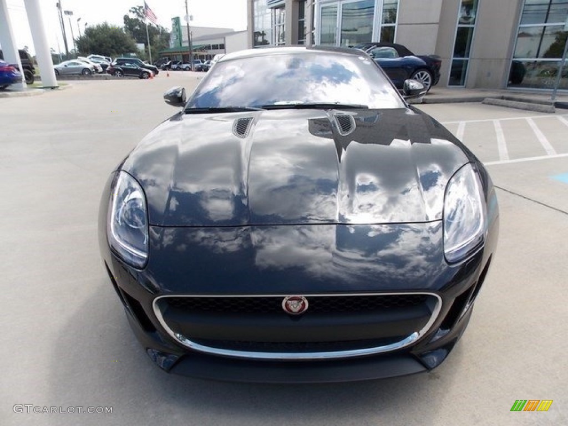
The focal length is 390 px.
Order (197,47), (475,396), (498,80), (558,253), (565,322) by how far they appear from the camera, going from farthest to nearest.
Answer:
(197,47)
(498,80)
(558,253)
(565,322)
(475,396)

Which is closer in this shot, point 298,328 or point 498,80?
point 298,328

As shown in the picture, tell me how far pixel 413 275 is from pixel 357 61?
7.47 feet

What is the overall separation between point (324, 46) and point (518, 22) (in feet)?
44.7

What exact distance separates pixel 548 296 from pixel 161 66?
235 ft

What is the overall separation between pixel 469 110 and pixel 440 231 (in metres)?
9.81

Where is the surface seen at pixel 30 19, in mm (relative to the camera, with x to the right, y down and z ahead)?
(-9652, -7369, 14750)

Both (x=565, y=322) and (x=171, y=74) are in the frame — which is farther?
(x=171, y=74)

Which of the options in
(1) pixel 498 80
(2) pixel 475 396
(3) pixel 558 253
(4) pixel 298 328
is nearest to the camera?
(4) pixel 298 328

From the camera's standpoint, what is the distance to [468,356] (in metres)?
1.87

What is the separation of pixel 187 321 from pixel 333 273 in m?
0.55

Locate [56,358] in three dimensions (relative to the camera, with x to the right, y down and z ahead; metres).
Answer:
(-1.12, 0.72, 1.91)

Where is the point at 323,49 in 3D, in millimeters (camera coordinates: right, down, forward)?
(338, -1396, 3295)

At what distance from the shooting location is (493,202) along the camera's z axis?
180 centimetres

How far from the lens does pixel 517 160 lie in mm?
5293

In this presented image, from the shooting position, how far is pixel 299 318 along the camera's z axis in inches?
54.4

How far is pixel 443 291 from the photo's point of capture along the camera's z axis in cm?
140

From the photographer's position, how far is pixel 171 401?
65.1 inches

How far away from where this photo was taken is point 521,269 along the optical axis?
103 inches

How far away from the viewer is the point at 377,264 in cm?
139

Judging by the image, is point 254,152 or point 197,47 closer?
point 254,152

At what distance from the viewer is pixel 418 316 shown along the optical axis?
139 cm

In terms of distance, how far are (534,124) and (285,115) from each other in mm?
7695
